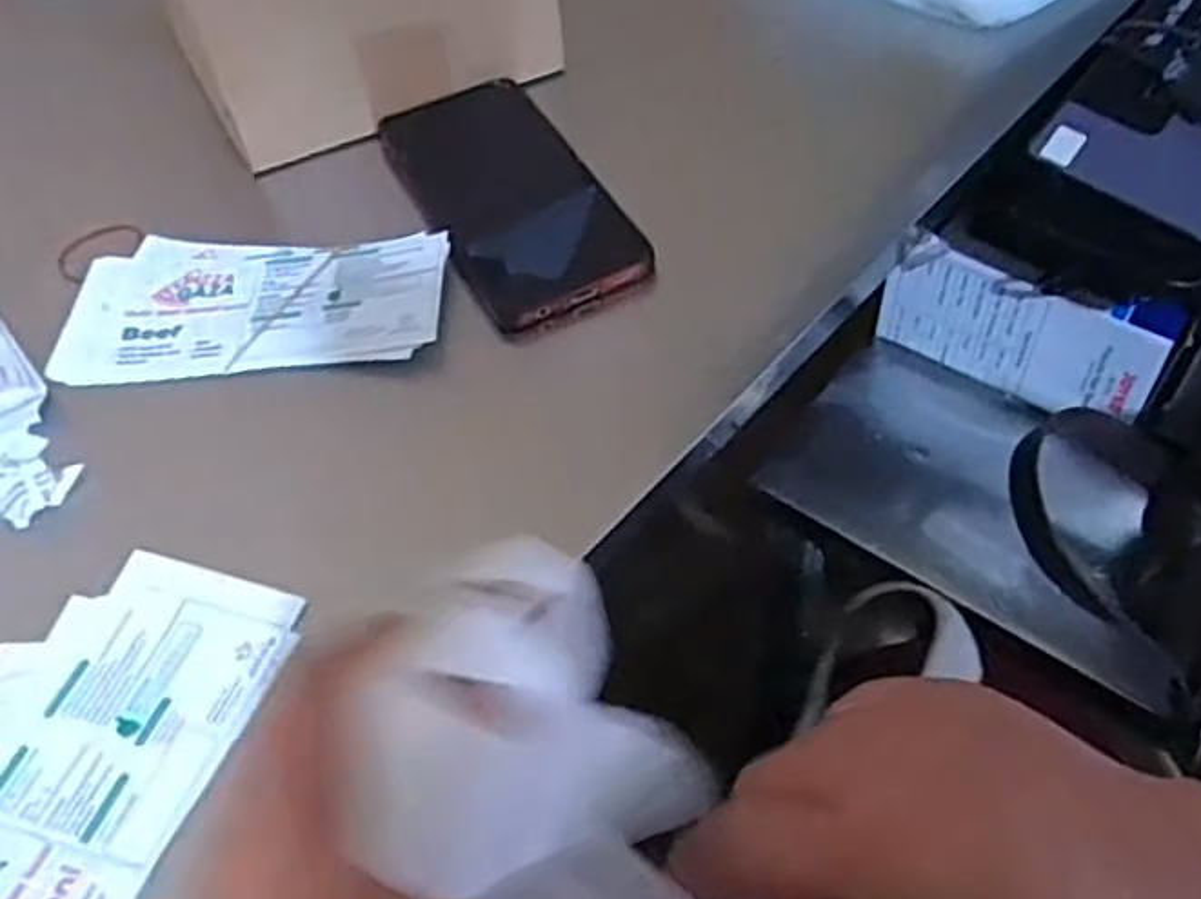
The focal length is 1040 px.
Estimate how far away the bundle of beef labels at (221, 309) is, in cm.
45.6
